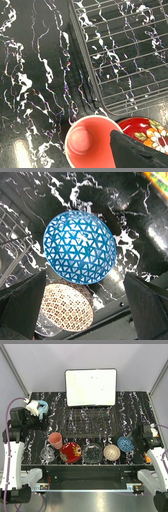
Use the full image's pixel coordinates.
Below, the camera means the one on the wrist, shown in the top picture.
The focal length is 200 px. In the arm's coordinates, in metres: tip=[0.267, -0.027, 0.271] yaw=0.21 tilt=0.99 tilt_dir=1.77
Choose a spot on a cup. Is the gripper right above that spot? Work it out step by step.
Cup: pixel (93, 145)
Going straight down, the gripper lands at: (50, 131)
Gap right in the picture ≈ 0.082 m
Gap up in the picture ≈ -0.026 m
Picture right, in the arm's axes = (cos(yaw), sin(yaw)) = (cos(0.21), sin(0.21)) = (0.978, 0.208)
Picture up, in the arm's axes = (-sin(yaw), cos(yaw)) = (-0.208, 0.978)
Move = gap right · picture right + gap up · picture up = 0.082 · (0.978, 0.208) + (-0.026) · (-0.208, 0.978) = (0.086, -0.008) m
Target = tip + move = (0.267, -0.027) + (0.086, -0.008) = (0.353, -0.035) m
Length of the move = √(0.086² + (-0.008)²) = 0.086 m
Lined up (within 0.02 m)? 0.086 ≥ 0.02, so no
